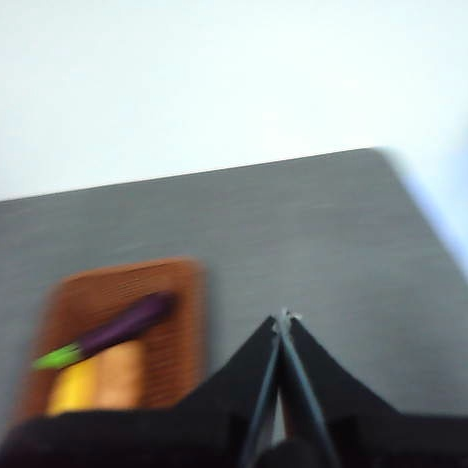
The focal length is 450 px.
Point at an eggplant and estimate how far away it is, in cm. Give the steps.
Pixel: (123, 322)
Edges: (53, 368), (175, 296)
Span in the image = √((175 - 53)² + (368 - 296)²) = 142 px
True span ≈ 18.2 cm
Depth = focal length × true span / span in the image = 450 × 18.2 / 142 = 57.7 cm
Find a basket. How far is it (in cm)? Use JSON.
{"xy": [173, 320], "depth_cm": 64.6}
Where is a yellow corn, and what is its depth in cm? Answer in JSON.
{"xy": [70, 388], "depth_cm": 52.7}
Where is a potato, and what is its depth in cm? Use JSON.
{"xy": [123, 375], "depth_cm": 52.1}
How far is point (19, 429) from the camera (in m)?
0.055
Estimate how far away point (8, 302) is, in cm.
67.9
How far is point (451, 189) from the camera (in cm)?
114.1
